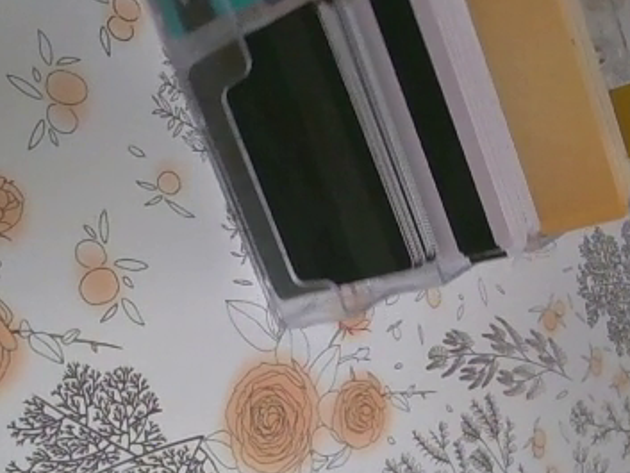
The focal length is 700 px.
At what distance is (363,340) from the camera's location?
0.900 ft

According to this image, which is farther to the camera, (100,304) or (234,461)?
(234,461)

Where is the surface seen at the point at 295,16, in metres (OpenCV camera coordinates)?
(-0.006, -0.067, 0.215)

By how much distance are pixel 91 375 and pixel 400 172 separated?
0.111 meters

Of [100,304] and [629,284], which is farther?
[629,284]

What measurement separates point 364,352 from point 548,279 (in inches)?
5.40

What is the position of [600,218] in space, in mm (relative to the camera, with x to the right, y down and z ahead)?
(89, -5, 222)

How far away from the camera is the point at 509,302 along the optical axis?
0.339 metres

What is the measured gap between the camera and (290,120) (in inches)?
8.61

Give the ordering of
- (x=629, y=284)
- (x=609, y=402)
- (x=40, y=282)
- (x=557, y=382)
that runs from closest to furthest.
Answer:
(x=40, y=282) < (x=557, y=382) < (x=609, y=402) < (x=629, y=284)

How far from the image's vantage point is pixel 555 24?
21.0 cm

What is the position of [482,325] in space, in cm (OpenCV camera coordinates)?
(7.7, 4.1, 32.4)

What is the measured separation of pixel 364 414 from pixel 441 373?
0.048 m

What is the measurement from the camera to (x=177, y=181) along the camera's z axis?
0.231 meters

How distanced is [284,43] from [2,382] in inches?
5.08

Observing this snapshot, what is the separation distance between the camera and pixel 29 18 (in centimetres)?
20.7

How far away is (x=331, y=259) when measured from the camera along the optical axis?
0.224m

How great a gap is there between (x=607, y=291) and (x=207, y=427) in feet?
0.883

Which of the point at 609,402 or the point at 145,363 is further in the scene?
the point at 609,402

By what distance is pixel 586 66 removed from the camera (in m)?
0.213

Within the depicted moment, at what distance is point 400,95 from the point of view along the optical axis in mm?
213

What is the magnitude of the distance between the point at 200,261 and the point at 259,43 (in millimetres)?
73

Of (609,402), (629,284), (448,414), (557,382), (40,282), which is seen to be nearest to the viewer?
(40,282)
